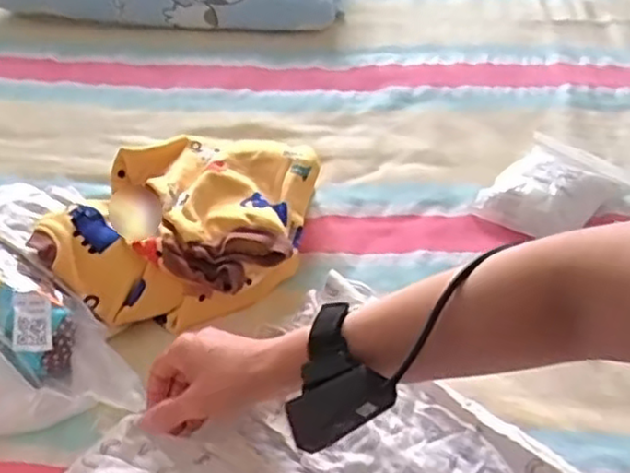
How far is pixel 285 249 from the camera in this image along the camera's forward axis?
0.622m

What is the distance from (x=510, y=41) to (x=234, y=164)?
53.1 cm

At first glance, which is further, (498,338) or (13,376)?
(13,376)

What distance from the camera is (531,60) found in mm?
954

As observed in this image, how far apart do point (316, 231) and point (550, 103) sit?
366 mm

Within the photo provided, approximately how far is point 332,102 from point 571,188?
31.7 cm

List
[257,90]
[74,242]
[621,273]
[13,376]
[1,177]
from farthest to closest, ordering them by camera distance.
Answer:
[257,90] > [1,177] > [74,242] > [13,376] > [621,273]

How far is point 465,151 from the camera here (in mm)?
821

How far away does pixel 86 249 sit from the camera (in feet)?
2.009

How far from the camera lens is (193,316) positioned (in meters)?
0.641

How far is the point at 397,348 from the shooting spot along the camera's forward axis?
454mm

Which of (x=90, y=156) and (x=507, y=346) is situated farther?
(x=90, y=156)

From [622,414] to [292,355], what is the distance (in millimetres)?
294

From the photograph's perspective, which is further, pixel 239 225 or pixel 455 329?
pixel 239 225

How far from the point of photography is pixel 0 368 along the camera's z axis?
0.535m

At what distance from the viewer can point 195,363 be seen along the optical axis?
0.508m

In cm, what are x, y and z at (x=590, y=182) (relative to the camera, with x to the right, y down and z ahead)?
(28.6, -5.7, 72.6)

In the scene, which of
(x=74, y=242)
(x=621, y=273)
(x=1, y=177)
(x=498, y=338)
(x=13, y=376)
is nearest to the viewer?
(x=621, y=273)

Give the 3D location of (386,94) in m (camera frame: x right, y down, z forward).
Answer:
(0.092, -0.184, 0.887)

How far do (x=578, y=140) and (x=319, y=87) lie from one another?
1.084 feet

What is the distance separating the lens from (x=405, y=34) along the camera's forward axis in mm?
1014

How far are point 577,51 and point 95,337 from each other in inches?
30.29

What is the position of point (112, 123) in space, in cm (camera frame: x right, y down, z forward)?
(-25.4, -14.2, 84.4)
